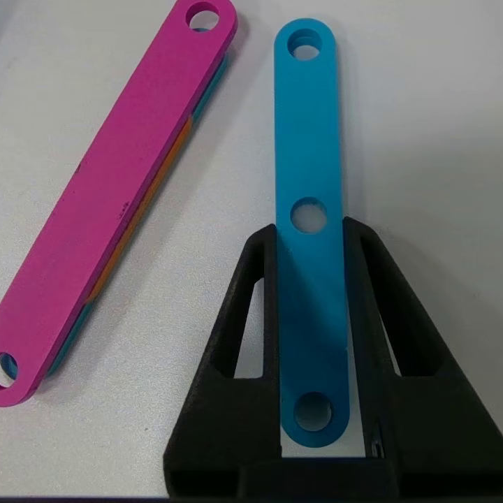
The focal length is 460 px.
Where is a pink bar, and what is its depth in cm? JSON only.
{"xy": [92, 214], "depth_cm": 12.3}
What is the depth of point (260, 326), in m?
0.126
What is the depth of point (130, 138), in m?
0.125
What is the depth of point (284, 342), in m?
0.118
